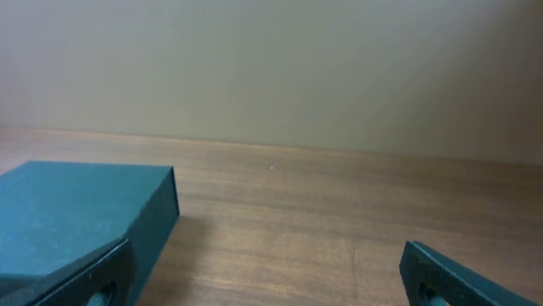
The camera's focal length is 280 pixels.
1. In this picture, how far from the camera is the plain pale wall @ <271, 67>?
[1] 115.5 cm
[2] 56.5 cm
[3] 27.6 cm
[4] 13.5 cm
2
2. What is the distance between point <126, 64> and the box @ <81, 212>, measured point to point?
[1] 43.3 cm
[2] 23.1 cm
1
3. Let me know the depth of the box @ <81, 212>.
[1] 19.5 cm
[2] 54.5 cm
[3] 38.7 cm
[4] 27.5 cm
4
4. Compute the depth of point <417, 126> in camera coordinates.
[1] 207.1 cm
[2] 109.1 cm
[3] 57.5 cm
3
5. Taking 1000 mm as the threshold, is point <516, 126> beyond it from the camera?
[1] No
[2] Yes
1
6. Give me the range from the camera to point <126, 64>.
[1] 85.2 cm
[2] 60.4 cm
2
